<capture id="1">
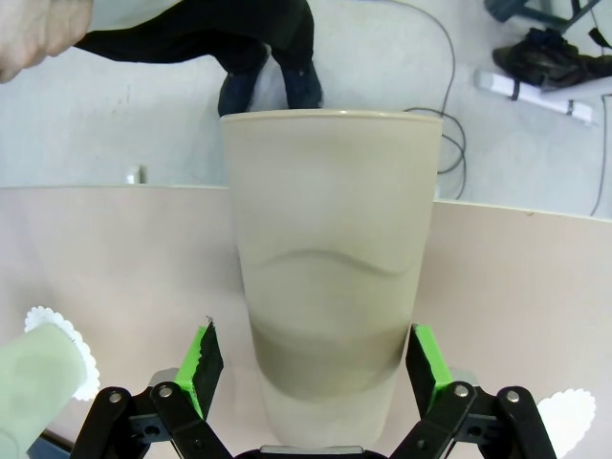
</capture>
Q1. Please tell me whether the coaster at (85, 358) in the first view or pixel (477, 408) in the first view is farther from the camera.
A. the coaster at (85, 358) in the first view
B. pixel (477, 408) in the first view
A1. A

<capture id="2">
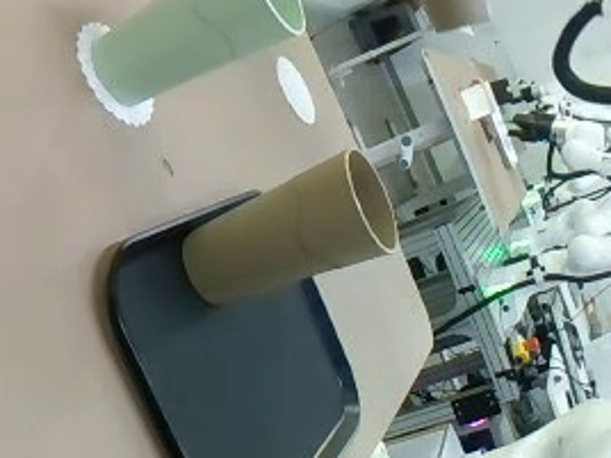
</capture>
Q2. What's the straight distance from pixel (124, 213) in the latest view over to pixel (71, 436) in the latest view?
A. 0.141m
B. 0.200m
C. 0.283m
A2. B

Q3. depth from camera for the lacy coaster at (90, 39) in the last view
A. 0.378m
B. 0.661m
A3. B

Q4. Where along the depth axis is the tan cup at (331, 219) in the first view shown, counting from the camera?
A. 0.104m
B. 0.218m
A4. A

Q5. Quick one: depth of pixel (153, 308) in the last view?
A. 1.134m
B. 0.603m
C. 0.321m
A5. B

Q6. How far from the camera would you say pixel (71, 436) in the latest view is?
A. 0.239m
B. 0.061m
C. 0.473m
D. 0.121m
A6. C

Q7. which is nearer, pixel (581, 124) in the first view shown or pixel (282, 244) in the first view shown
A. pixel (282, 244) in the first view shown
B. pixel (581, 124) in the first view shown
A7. A

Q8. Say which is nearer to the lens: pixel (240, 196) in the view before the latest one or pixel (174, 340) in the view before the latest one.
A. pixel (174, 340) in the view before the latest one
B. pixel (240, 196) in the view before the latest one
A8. B

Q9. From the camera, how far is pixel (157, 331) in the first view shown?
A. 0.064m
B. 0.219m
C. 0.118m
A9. B

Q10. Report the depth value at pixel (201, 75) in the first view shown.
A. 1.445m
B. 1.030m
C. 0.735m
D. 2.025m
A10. B

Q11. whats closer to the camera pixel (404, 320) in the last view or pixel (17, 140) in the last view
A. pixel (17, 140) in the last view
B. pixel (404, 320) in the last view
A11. A

